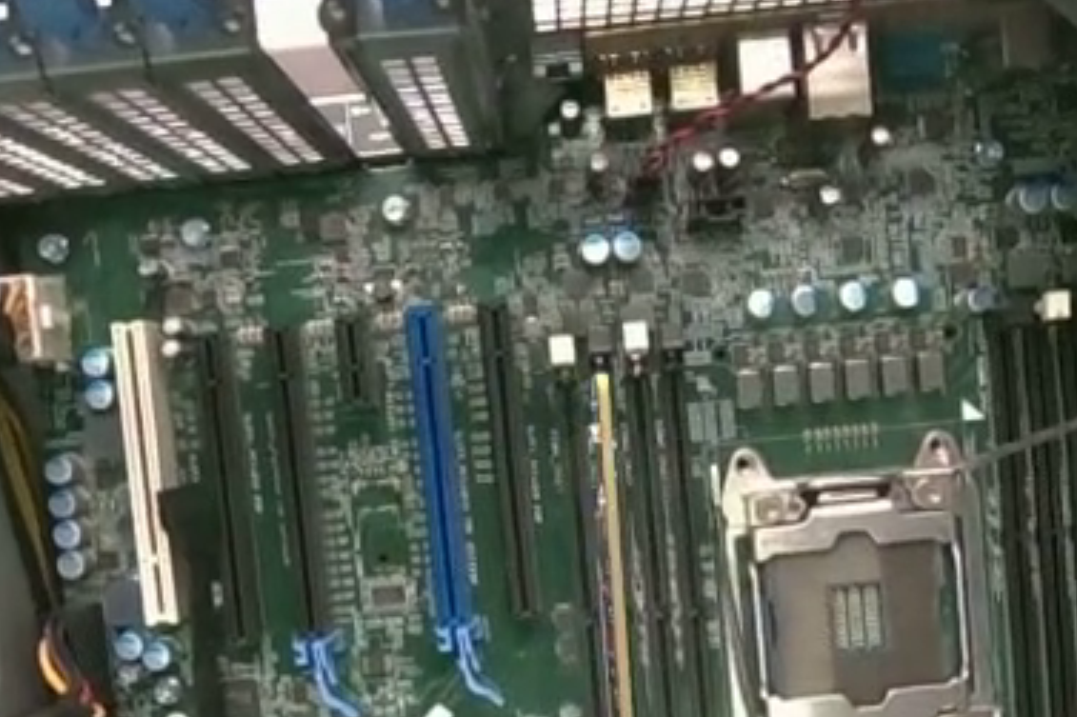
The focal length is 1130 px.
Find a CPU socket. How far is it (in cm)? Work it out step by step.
Pixel: (849, 572)
Edge pixels: (727, 625), (986, 602)
Size in pixels = √((986 − 727)² + (625 − 602)²) = 260 px
Real size ≈ 7.6 cm
Depth = focal length × real size ÷ size in pixels = 1130 × 7.6 ÷ 260 = 33.0 cm
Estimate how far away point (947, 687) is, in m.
0.326
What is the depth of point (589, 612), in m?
0.329
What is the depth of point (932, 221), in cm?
32.4
